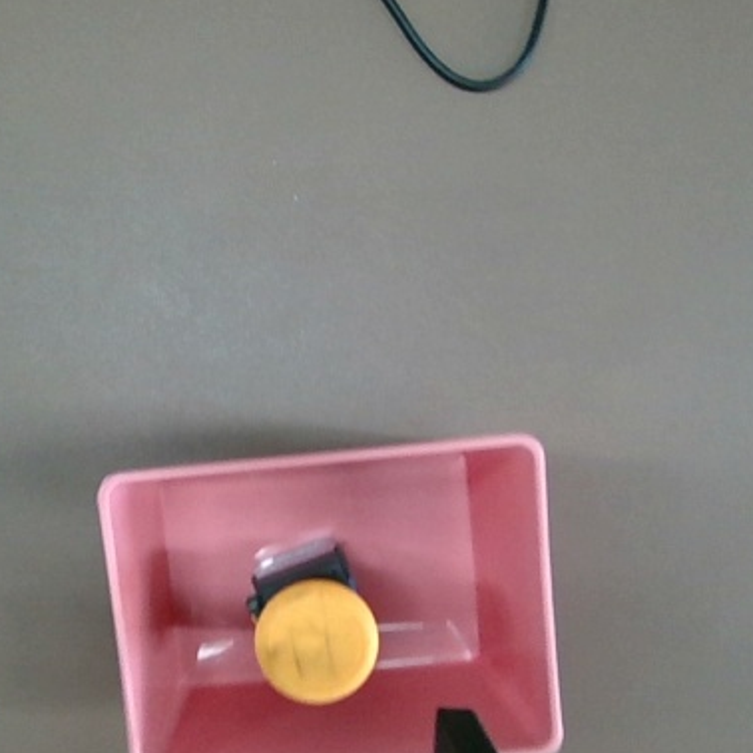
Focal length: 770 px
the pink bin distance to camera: 31.7 cm
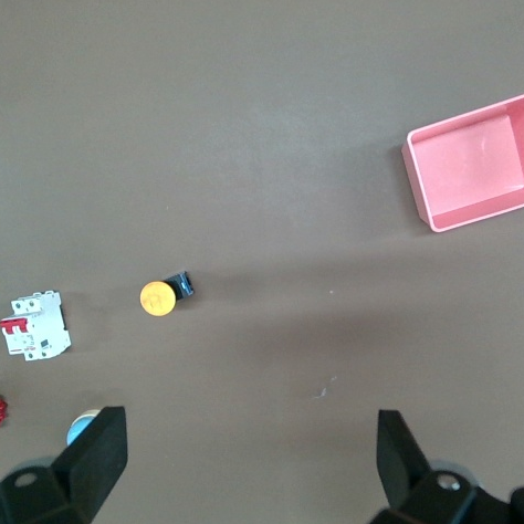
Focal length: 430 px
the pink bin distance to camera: 50.2 cm
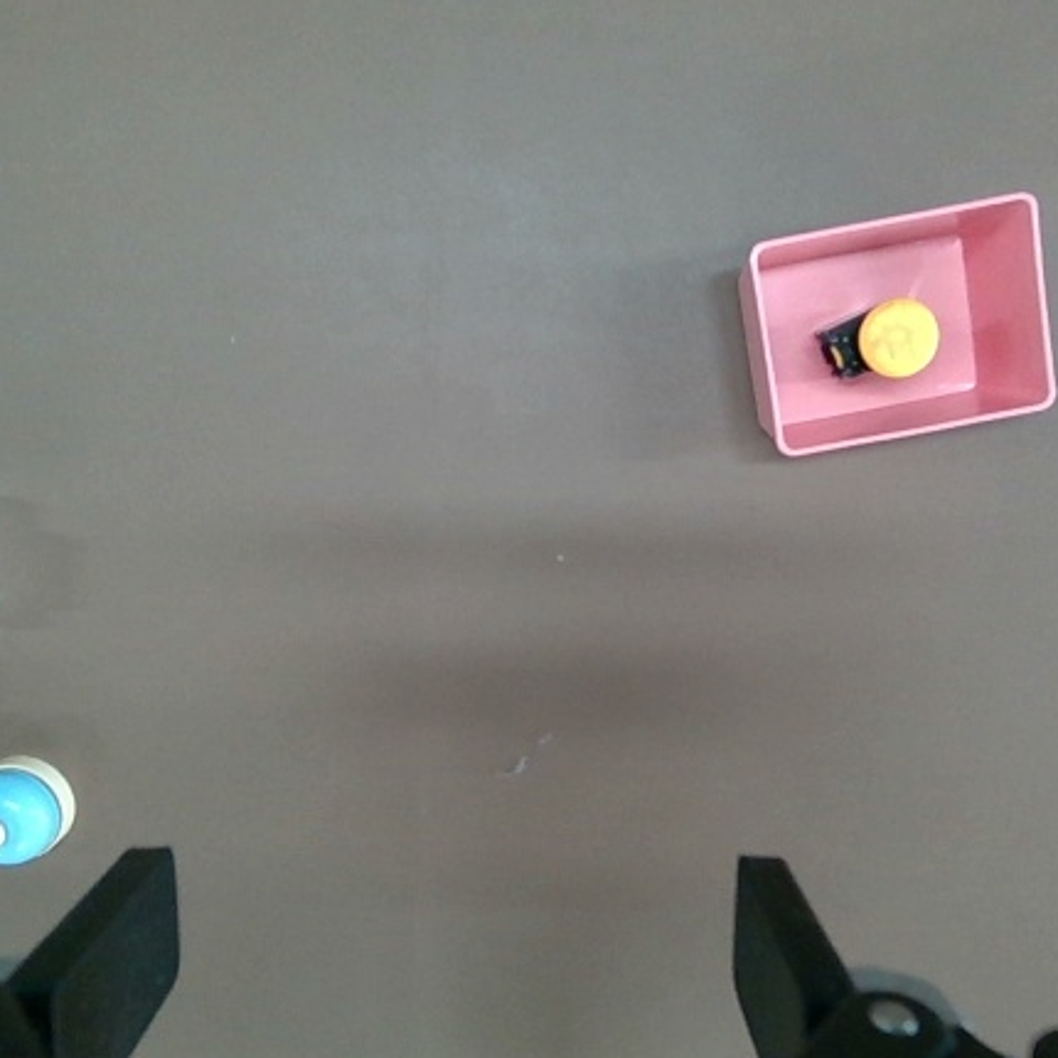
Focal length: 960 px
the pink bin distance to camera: 53.3 cm
